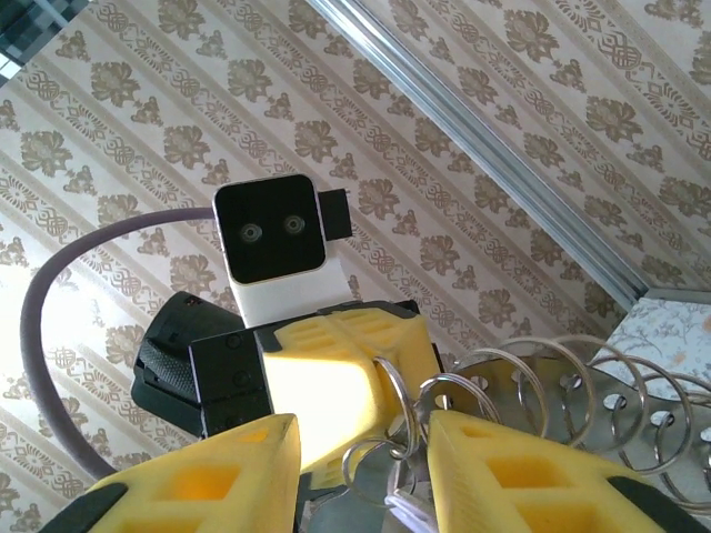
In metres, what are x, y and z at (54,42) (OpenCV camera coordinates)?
(-0.440, -0.324, 0.621)

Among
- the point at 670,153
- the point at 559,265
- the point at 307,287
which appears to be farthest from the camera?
the point at 559,265

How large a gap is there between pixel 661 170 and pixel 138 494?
61.4 centimetres

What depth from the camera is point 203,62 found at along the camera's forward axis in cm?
65.7

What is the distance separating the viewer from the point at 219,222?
17.2 cm

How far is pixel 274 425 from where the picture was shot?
0.082 m

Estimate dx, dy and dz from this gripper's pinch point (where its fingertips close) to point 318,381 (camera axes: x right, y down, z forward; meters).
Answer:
(-0.011, -0.006, 0.017)

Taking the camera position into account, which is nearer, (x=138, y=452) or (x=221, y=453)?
(x=221, y=453)

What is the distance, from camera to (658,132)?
470 mm

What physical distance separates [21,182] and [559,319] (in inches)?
34.37

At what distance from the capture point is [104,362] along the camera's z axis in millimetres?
646

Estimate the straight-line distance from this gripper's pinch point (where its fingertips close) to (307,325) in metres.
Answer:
0.061

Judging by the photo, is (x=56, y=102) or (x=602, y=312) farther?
(x=602, y=312)

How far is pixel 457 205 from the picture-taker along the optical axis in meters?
0.721

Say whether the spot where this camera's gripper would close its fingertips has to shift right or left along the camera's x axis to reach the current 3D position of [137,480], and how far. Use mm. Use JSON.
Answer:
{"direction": "left", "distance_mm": 35}

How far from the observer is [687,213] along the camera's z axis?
0.538 meters

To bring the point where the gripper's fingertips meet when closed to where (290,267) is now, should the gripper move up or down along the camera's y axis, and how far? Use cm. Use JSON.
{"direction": "up", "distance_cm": 3.5}

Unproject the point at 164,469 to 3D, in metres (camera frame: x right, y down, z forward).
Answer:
(-0.031, 0.032, 0.068)

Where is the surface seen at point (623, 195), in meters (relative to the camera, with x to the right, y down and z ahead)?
(0.367, -0.097, 0.596)

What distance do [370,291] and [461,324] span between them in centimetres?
16.5

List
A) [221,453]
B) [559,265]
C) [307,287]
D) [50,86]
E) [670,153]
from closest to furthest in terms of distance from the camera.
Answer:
[221,453] < [307,287] < [670,153] < [50,86] < [559,265]

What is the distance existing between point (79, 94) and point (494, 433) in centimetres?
75.6

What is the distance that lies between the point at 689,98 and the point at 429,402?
46.8 cm

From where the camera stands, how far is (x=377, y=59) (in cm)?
68.4

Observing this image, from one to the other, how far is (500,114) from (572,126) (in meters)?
0.118

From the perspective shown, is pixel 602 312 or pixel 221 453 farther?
pixel 602 312

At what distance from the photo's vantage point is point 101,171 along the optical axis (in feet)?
2.093
